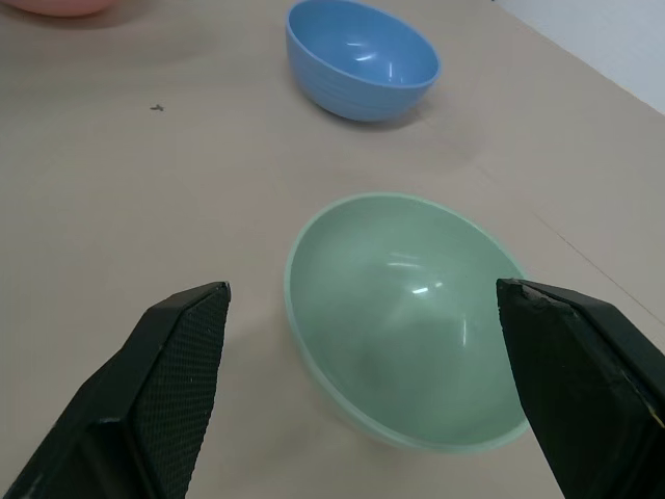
Of the spot at pixel (466, 248) and the spot at pixel (653, 364), the one farther from the camera is the spot at pixel (466, 248).
From the spot at pixel (564, 465) to the spot at pixel (538, 292) it is 32 mm.
Of the spot at pixel (608, 314) and the spot at pixel (293, 34), the lower depth value goes to the spot at pixel (608, 314).
Depth-wise, of the spot at pixel (538, 292) and the spot at pixel (134, 415), the nearer is the spot at pixel (134, 415).
In this image, the depth of the spot at pixel (564, 465) is roughly 72 mm.
The segment joining the spot at pixel (293, 34) and the spot at pixel (608, 314) has a length of 291 mm.
